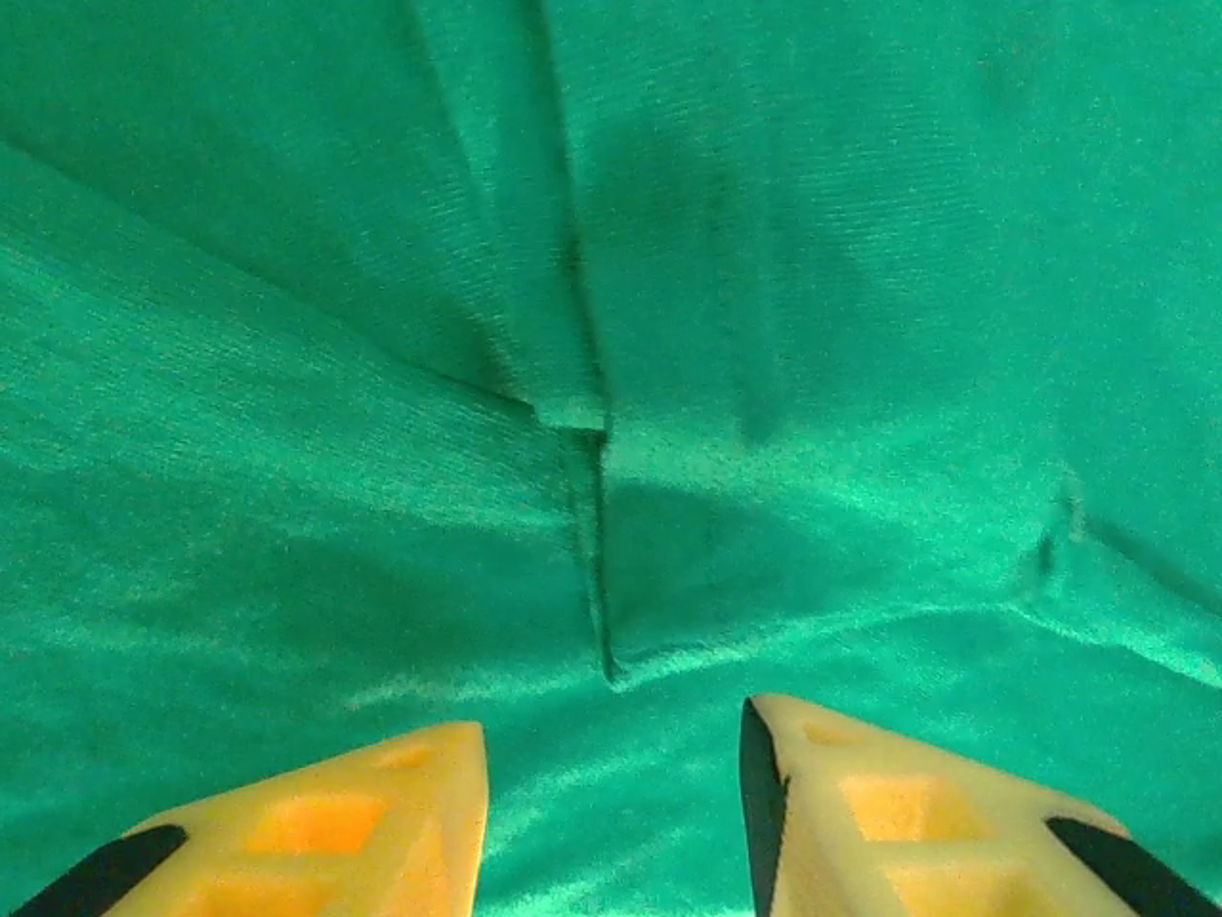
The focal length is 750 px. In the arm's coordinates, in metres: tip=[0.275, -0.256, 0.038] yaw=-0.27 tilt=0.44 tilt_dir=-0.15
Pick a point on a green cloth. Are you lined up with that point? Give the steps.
Green cloth: pixel (583, 373)
Going straight down, the gripper lands at: (563, 663)
Offset right in the image ≈ 0.003 m
Offset up in the image ≈ 0.043 m
Image right, in the arm's axes = (cos(yaw), sin(yaw)) = (cos(-0.27), sin(-0.27)) = (0.964, -0.267)
Image up, in the arm's axes = (-sin(yaw), cos(yaw)) = (0.267, 0.964)
Move = offset right × image right + offset up × image up = 0.003 × (0.964, -0.267) + 0.043 × (0.267, 0.964) = (0.014, 0.041) m
Goal = tip + move = (0.275, -0.256) + (0.014, 0.041) = (0.289, -0.215) m
Distance to move = √(0.014² + 0.041²) = 0.043 m
Lined up (within 0.02 m)? 0.043 ≥ 0.02, so no
